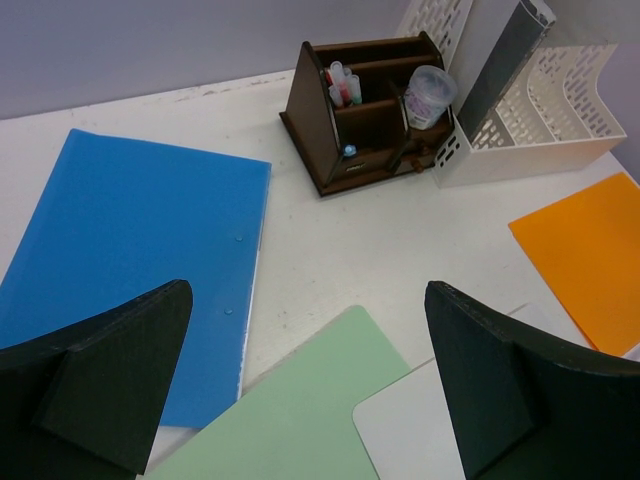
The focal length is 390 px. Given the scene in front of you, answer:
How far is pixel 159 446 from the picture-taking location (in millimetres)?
355

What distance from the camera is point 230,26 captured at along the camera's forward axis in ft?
1.641

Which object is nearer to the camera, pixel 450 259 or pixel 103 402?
pixel 103 402

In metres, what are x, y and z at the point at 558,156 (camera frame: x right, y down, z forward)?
(0.376, -0.141, 0.617)

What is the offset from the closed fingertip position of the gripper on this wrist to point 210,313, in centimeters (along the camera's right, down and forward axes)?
(-11.3, 5.6, 26.4)

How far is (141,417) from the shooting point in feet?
0.361

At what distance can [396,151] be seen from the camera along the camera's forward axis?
0.513 meters

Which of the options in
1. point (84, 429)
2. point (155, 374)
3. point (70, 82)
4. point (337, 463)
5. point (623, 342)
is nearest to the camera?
point (84, 429)

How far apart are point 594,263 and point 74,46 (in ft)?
2.499

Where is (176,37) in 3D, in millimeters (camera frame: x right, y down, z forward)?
(-181, -256, 478)

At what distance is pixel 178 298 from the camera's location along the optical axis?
0.138 meters

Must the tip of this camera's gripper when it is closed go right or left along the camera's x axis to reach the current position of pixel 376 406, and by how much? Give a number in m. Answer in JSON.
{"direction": "right", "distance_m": 0.064}

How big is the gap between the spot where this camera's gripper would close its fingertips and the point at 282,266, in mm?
322

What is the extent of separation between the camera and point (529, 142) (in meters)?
0.657

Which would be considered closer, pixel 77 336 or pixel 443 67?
pixel 77 336

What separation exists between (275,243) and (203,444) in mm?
228

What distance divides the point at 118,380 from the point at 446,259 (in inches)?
19.31

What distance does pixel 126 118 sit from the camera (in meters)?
0.500

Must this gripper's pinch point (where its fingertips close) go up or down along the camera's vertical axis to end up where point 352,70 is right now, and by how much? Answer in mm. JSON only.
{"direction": "up", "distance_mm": 222}

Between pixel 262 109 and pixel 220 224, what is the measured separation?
0.669ft

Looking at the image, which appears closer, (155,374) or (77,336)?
(77,336)

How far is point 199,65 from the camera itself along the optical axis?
0.527m

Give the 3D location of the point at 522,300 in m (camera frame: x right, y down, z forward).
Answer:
(0.276, 0.077, 0.537)

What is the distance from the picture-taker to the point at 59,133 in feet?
1.531

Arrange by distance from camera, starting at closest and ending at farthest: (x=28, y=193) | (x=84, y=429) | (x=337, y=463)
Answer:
(x=84, y=429)
(x=337, y=463)
(x=28, y=193)

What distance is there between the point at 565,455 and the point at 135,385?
0.102 metres

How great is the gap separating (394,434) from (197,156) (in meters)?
0.399
